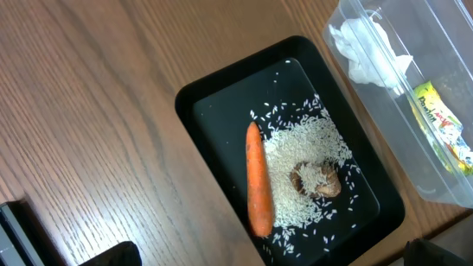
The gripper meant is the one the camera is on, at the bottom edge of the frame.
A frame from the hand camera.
<question>Estimate the distance from the camera to the carrot @ [258, 177].</question>
<answer>About 33.2 cm.</answer>
<question>left or right for the black tray @ [211, 112]</question>
<answer>Left.</answer>
<question>left or right to line up w/ the carrot @ [258, 177]?</question>
<answer>Left.</answer>
<question>Can you tell how far the black tray @ [211, 112] is from the camera?</question>
<answer>About 34.7 cm.</answer>
